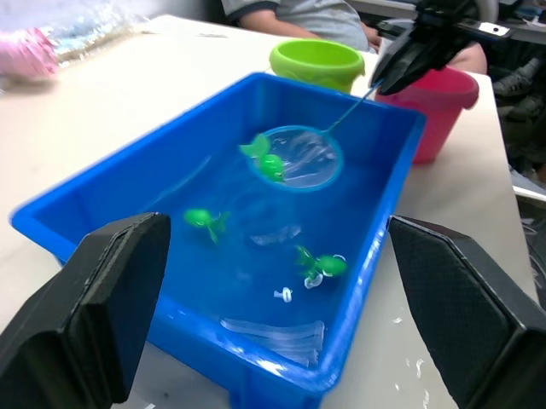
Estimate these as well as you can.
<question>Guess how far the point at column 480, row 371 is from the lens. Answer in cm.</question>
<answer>About 6.0 cm.</answer>
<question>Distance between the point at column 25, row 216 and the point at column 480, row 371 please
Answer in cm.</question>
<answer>My estimate is 21.8 cm.</answer>
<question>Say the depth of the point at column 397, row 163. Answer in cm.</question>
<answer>That's 25.8 cm.</answer>
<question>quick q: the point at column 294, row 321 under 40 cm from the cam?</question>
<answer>Yes</answer>
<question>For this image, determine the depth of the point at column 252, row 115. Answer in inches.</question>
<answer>Somewhere near 15.1 in.</answer>
